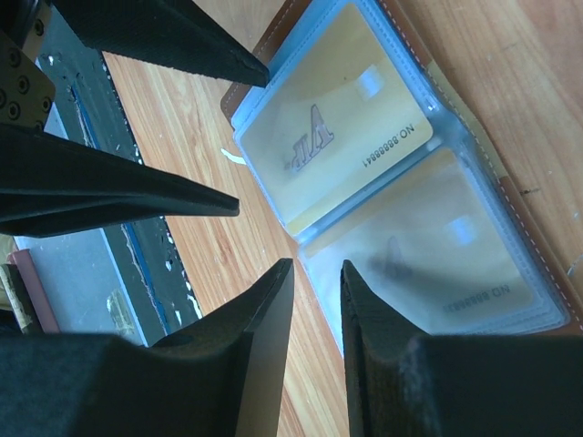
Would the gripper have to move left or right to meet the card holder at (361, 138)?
Right
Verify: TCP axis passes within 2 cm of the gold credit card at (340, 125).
No
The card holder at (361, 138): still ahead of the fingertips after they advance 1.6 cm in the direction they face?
Yes
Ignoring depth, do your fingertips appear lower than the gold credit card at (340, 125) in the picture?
Yes
